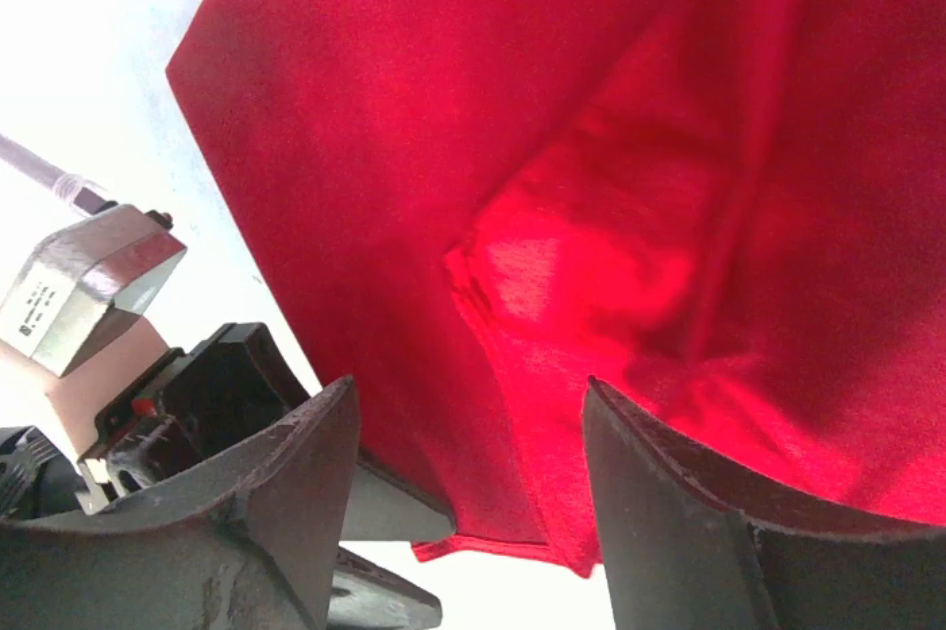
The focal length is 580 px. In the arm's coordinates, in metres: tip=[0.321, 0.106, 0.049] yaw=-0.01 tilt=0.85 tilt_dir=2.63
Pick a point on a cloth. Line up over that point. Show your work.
Cloth: pixel (691, 198)
Spot straight below the gripper: (553, 340)
Error right in the picture ~ 0.032 m
Error up in the picture ~ 0.050 m
Picture right, in the arm's axes = (cos(yaw), sin(yaw)) = (cos(-0.01), sin(-0.01)) = (1.000, -0.010)
Picture up, in the arm's axes = (-sin(yaw), cos(yaw)) = (0.010, 1.000)
Move = error right * picture right + error up * picture up = 0.032 * (1.000, -0.010) + 0.050 * (0.010, 1.000) = (0.033, 0.050) m
Target = tip + move = (0.321, 0.106) + (0.033, 0.050) = (0.354, 0.156) m
Length of the move = sqrt(0.033**2 + 0.050**2) = 0.060 m
Lined up already (within 0.02 m)? 0.060 >= 0.02, so no
